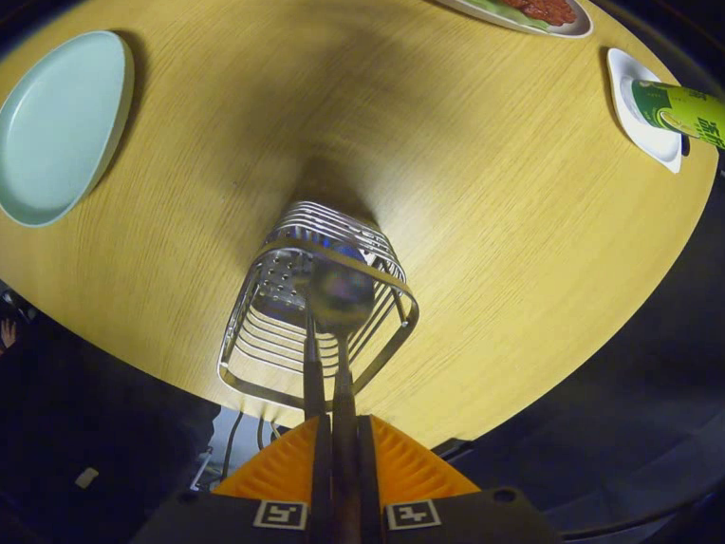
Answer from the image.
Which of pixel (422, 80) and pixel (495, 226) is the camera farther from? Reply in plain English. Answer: Of the pair pixel (422, 80) and pixel (495, 226), the one farther out is pixel (495, 226).
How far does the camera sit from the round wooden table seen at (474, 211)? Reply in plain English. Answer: The camera's distance to the round wooden table seen at (474, 211) comes out to 20.9 cm.
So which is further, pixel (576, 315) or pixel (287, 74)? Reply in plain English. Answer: Between pixel (287, 74) and pixel (576, 315), the one that lies farther from the camera is pixel (576, 315).
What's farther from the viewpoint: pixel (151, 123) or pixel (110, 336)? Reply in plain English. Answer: Of pixel (151, 123) and pixel (110, 336), the camera is farther from pixel (110, 336).
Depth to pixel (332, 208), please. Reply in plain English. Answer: Pixel (332, 208) appears at a camera distance of 20.3 cm.
